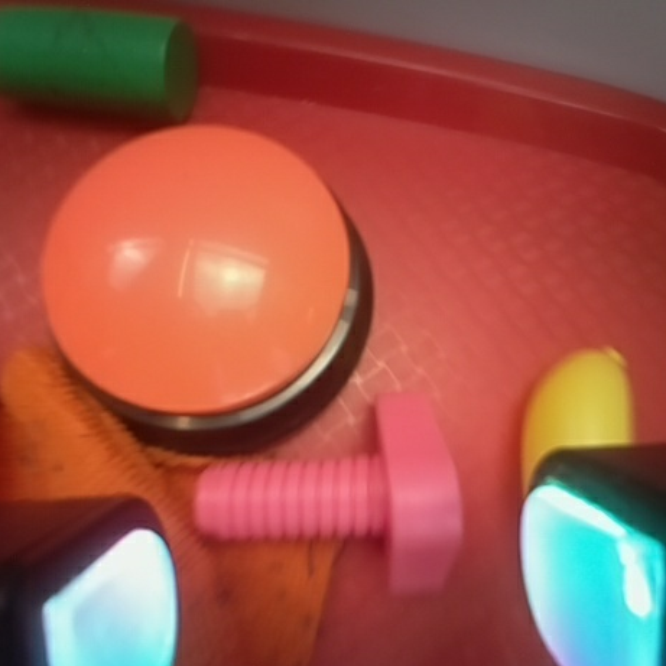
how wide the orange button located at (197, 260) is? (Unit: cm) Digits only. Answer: 6.8
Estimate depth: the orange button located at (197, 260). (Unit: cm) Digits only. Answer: 10.3
